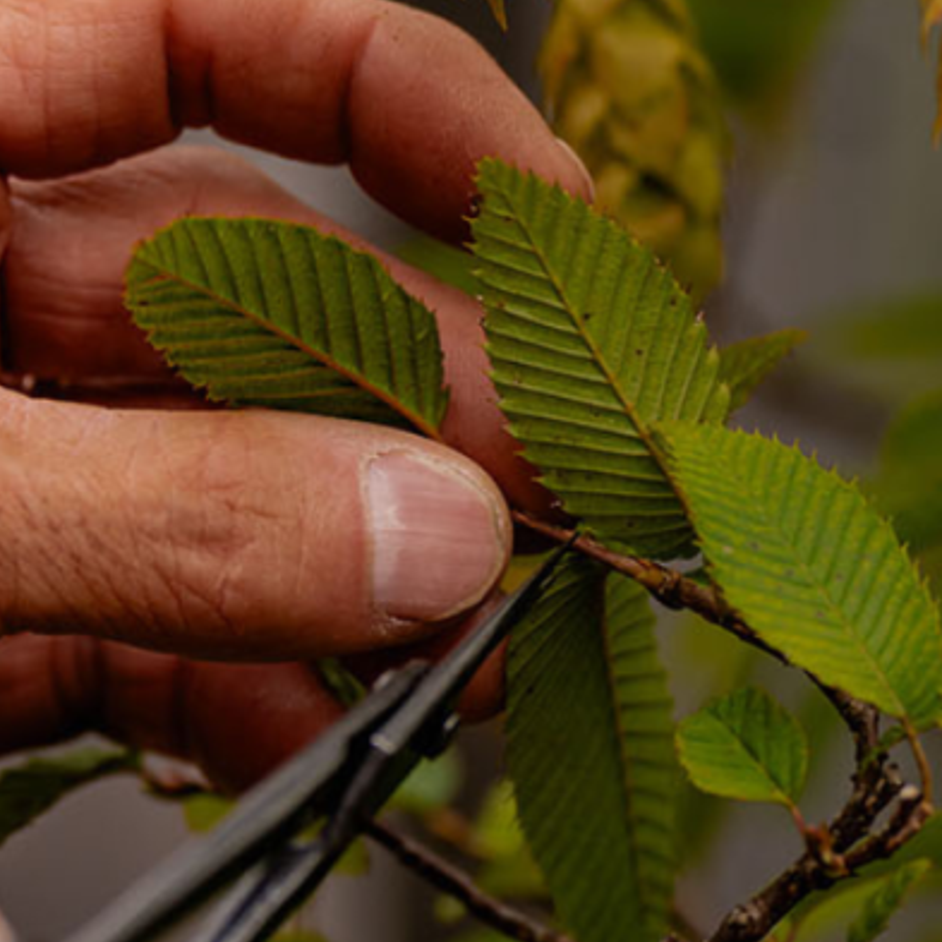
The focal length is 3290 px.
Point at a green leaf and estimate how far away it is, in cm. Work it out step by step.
Pixel: (593, 358)
Edges: (497, 161), (669, 554)
Size in the image = √((669 − 497)² + (554 − 161)²) = 429 px
Real size ≈ 5.5 cm
Depth = focal length × real size ÷ size in the image = 3290 × 5.5 ÷ 429 = 42.2 cm
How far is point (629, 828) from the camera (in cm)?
47.5
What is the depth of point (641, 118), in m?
0.506
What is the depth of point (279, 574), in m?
0.443
